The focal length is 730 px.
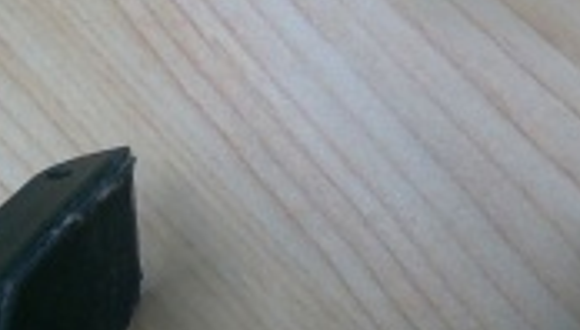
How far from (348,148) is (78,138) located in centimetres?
4.3

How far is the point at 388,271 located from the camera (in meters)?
0.104

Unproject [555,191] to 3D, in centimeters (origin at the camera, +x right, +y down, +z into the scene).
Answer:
(4.1, 0.4, 10.8)

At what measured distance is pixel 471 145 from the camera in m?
0.113

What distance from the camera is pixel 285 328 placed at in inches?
3.99

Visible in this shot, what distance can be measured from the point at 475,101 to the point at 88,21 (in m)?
0.068

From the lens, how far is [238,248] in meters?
0.107

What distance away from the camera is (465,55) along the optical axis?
0.121m

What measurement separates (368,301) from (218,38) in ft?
0.172

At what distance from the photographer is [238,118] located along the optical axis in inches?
4.64

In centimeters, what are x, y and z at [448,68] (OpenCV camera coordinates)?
(2.7, -1.6, 12.0)

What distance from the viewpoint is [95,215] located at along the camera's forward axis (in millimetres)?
81

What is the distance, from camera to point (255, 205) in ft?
0.362

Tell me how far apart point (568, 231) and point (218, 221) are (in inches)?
2.05

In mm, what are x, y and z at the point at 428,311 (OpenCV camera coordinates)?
(20, 21, 101)

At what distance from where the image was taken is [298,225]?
109 millimetres

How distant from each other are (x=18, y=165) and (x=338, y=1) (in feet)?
0.196
